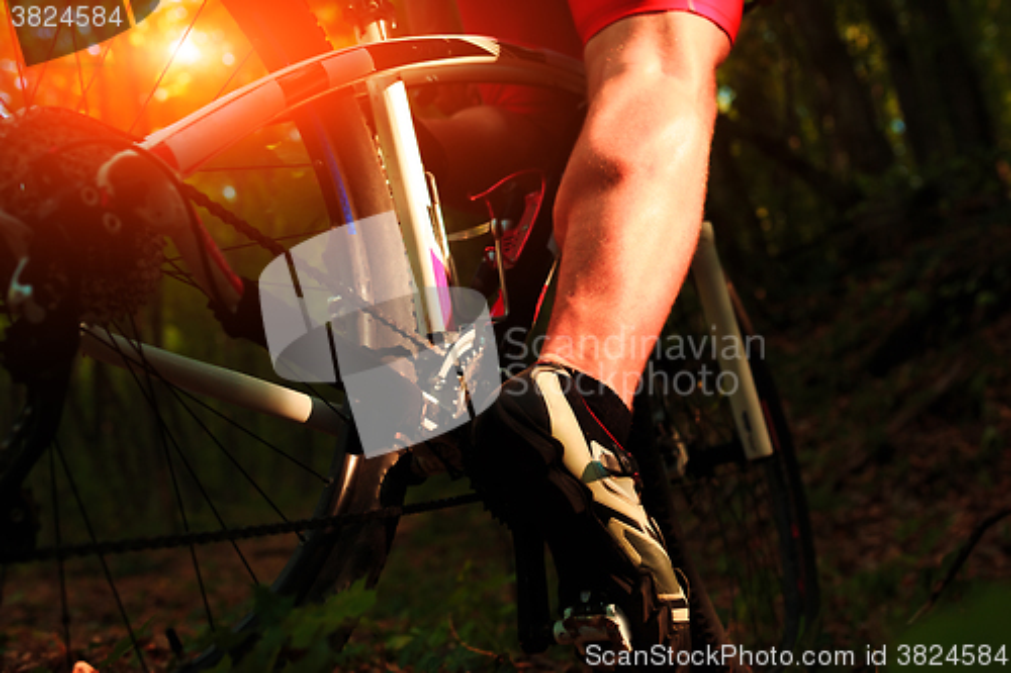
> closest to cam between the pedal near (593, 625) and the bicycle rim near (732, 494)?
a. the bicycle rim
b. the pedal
b.
